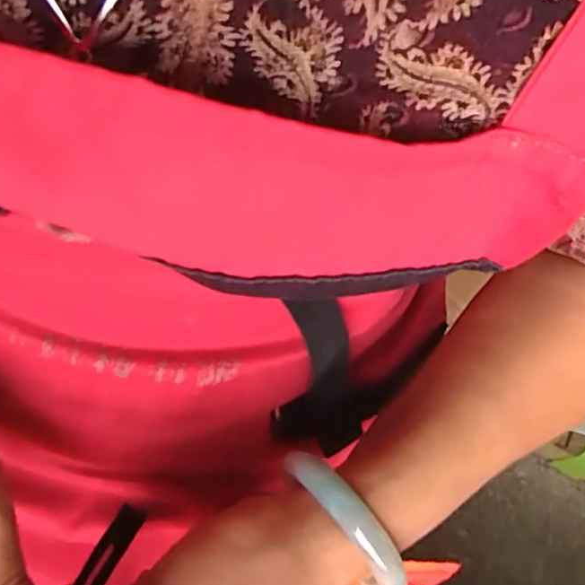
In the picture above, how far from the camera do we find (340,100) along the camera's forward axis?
153 mm

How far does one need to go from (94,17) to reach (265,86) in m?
0.05

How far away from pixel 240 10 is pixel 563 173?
94mm

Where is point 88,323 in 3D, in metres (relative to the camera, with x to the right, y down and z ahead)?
(-0.084, 0.013, 0.230)

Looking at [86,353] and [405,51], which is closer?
[405,51]

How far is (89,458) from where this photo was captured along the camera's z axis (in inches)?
10.19

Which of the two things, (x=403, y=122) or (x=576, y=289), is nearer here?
(x=403, y=122)

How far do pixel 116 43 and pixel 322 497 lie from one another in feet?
0.55

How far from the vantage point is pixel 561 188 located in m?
0.17

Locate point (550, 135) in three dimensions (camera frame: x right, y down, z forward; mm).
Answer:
(65, -40, 155)

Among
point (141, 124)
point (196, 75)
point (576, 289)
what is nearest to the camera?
point (141, 124)

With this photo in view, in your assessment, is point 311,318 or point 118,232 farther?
point 311,318

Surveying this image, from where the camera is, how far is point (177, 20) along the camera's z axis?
0.14 metres

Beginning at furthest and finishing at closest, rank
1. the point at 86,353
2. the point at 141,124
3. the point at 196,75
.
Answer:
the point at 86,353 → the point at 196,75 → the point at 141,124

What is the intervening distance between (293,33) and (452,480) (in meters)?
0.18

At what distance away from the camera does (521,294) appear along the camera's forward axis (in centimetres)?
27.6

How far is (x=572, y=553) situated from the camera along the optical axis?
1050 mm

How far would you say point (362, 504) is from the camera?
220mm

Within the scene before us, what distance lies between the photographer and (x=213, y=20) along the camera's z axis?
0.14 m

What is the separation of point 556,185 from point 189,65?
0.340ft

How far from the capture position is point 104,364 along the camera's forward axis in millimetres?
233

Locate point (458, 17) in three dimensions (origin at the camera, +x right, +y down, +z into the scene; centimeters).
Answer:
(3.8, -6.3, 14.1)

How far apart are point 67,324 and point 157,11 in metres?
0.13
